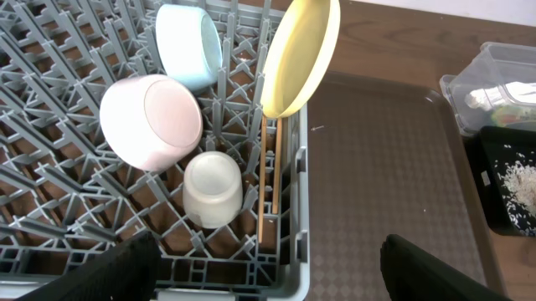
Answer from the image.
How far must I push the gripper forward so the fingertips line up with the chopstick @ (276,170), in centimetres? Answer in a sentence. The approach-axis offset between the TCP and the chopstick @ (276,170) is 26.3 centimetres.
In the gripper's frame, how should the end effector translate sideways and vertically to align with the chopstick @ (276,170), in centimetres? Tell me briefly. Move 1.0 centimetres right and 12.2 centimetres down.
